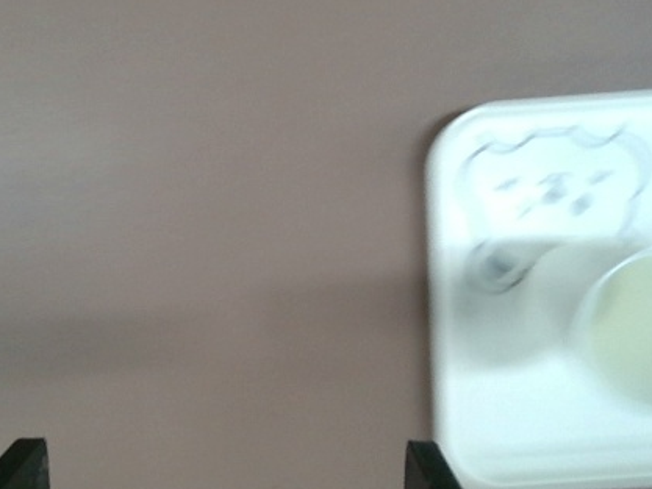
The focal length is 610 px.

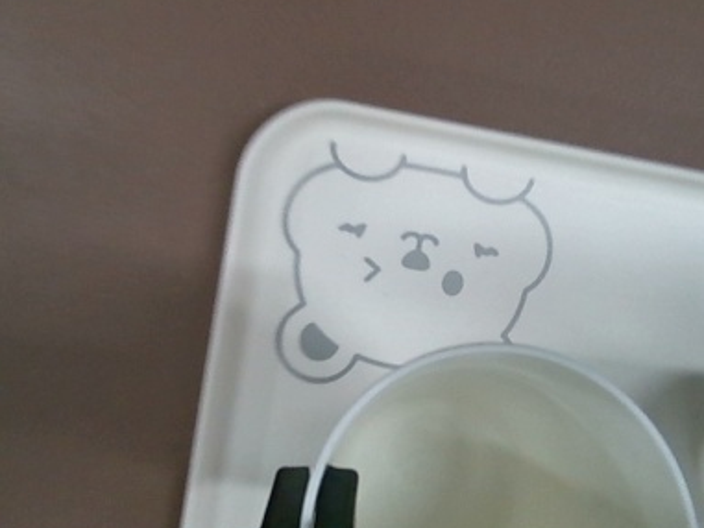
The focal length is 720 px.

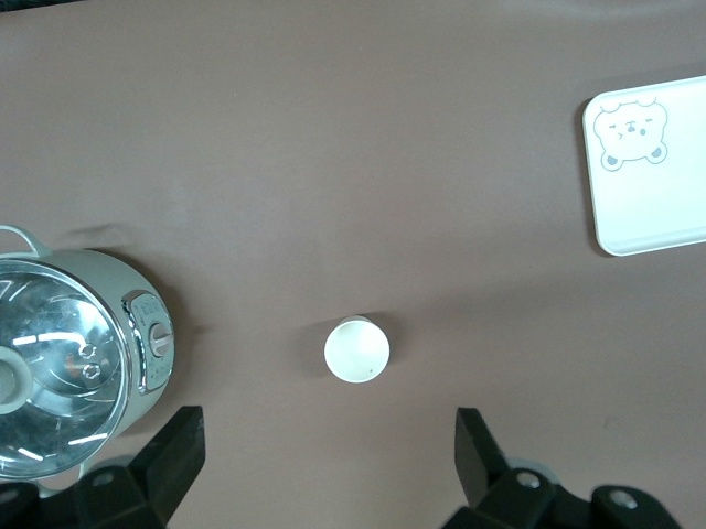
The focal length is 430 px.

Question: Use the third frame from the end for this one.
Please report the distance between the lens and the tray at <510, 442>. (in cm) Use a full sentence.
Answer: Relative to the camera, the tray at <510, 442> sits at a depth of 37 cm.

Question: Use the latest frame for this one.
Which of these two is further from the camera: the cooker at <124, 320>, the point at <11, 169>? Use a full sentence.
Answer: Of the cooker at <124, 320> and the point at <11, 169>, the one sitting further away is the point at <11, 169>.

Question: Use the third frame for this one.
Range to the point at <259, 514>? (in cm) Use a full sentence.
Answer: The camera sees the point at <259, 514> at a depth of 61 cm.

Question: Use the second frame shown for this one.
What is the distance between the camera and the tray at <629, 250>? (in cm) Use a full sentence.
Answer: Measured from the camera, the tray at <629, 250> is 28 cm away.

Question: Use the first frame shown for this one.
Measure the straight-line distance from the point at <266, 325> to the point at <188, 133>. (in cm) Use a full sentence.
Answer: The real-world distance between the point at <266, 325> and the point at <188, 133> is approximately 12 cm.

